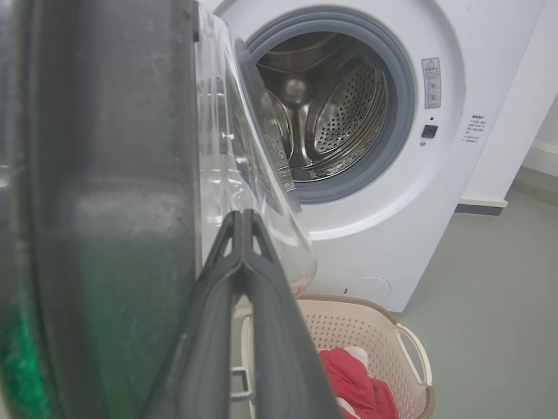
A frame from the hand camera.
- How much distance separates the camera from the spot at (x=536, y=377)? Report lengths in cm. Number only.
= 68.0
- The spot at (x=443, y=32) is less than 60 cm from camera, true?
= yes
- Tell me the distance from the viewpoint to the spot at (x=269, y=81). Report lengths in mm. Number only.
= 813
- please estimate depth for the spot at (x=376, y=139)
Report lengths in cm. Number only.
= 56.4
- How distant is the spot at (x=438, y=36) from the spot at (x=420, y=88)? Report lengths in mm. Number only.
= 78
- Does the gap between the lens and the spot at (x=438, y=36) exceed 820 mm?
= no
